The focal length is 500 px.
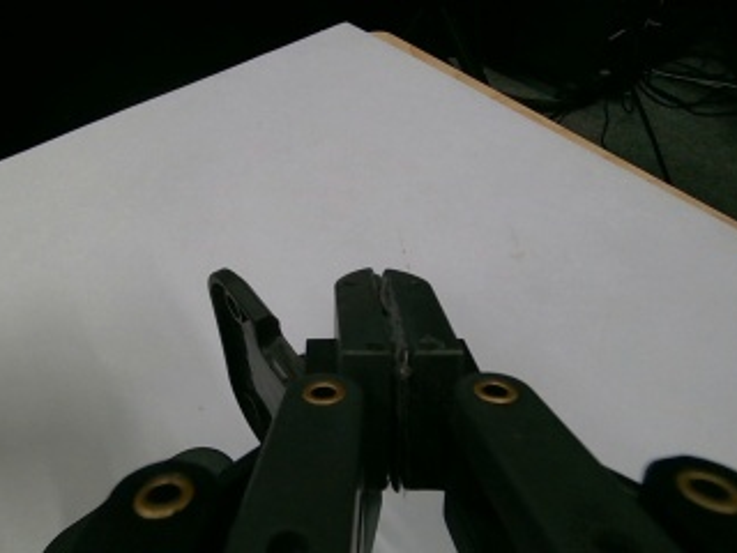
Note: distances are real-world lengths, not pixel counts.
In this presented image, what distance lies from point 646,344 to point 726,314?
0.056 metres

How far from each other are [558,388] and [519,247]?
0.340 feet

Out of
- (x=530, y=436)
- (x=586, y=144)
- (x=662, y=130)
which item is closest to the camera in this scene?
(x=530, y=436)

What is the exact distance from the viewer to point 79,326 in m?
0.310

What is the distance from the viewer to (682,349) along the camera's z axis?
0.292 meters

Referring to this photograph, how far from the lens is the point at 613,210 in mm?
364

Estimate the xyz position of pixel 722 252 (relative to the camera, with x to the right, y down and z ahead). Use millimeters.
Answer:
(228, -16, 337)

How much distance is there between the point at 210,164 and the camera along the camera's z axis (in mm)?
413

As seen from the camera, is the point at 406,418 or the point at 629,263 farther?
the point at 629,263

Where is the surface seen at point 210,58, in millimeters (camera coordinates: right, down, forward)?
(-304, -419, 942)

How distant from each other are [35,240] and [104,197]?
61mm

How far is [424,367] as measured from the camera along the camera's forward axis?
77 mm

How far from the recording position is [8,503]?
9.50 inches

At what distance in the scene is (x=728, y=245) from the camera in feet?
1.119

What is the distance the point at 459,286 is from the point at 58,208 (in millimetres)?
316

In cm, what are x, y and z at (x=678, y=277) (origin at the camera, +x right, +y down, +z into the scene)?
(19.3, 0.1, 32.5)

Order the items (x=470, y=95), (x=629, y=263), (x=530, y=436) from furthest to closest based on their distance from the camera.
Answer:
(x=470, y=95)
(x=629, y=263)
(x=530, y=436)

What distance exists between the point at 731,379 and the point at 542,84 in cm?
171.5

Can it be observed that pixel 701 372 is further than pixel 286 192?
No

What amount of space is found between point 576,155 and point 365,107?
7.30 inches

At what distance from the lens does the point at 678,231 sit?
1.148ft

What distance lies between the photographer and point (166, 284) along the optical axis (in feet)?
1.087

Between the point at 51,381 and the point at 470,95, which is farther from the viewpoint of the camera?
the point at 470,95
